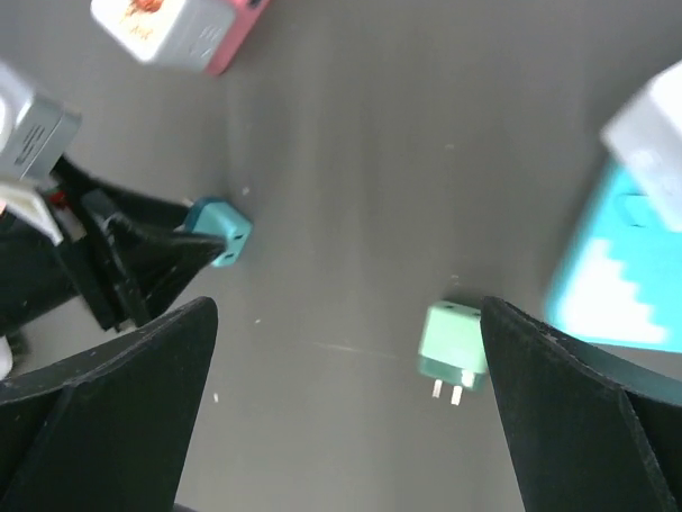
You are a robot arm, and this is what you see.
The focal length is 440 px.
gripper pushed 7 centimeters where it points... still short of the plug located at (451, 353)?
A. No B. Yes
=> A.
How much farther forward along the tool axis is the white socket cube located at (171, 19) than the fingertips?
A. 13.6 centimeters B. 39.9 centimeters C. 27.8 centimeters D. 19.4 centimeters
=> D.
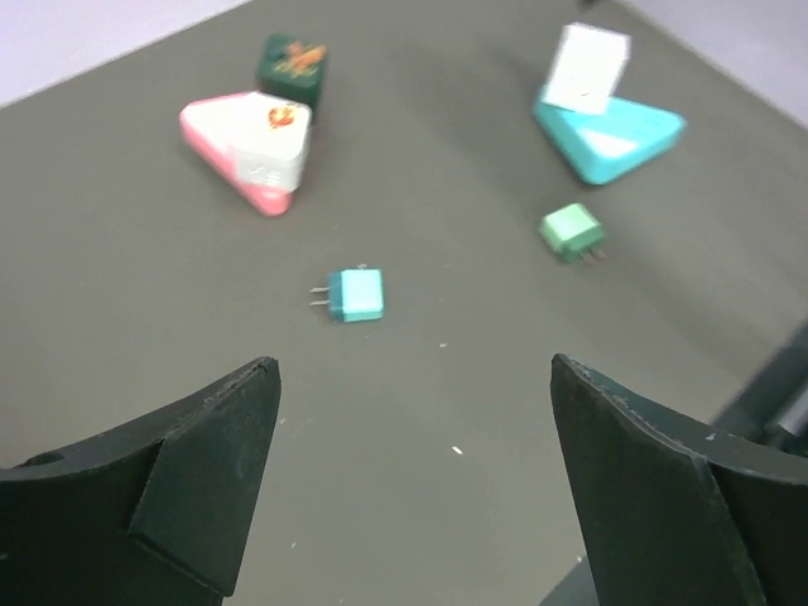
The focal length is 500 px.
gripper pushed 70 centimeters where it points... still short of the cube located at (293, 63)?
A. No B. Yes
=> A.
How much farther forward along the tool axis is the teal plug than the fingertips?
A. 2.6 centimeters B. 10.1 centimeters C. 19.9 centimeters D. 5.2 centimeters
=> C.
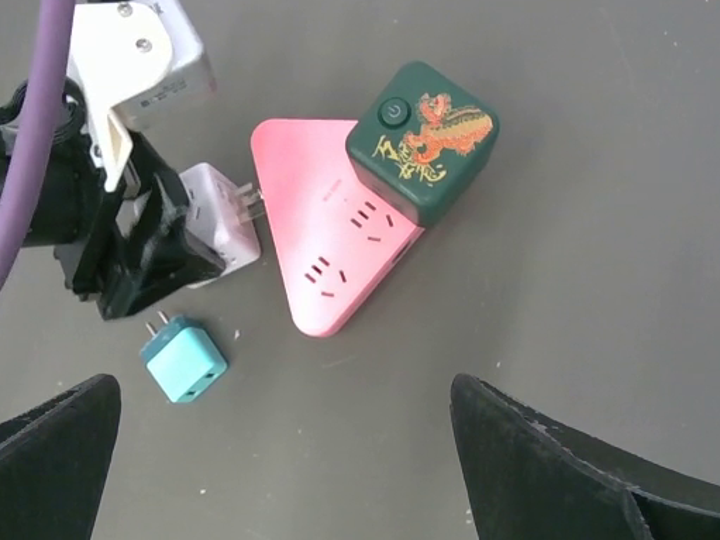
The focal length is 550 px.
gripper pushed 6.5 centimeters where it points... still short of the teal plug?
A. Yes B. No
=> A.
